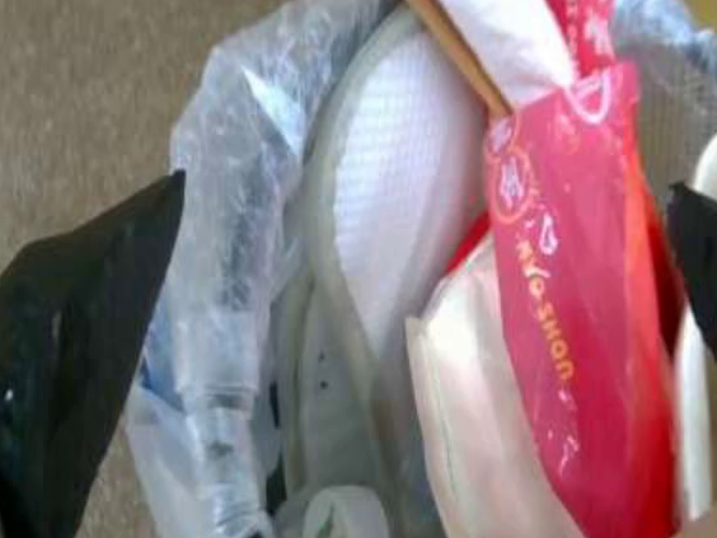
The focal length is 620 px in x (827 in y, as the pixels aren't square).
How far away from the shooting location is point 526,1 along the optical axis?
15.6 cm

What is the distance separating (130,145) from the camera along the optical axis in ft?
1.409

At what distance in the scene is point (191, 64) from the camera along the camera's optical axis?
1.512ft

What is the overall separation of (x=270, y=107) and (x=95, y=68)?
330 millimetres

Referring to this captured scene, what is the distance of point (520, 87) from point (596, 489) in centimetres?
8.4

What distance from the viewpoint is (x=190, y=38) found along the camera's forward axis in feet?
1.530

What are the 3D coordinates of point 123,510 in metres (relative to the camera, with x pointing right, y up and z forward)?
(-0.149, -0.114, 0.406)

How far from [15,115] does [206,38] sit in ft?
0.451

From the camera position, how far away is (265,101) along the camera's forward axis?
0.526 feet

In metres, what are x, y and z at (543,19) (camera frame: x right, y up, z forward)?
(0.049, 0.049, 0.159)

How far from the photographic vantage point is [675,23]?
20.7 cm

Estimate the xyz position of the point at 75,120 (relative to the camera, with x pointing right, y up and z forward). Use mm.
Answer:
(-193, 77, 423)

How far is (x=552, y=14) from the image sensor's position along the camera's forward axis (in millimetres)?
161

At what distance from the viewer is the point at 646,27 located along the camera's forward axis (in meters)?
0.207

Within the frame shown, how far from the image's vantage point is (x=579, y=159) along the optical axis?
0.532ft
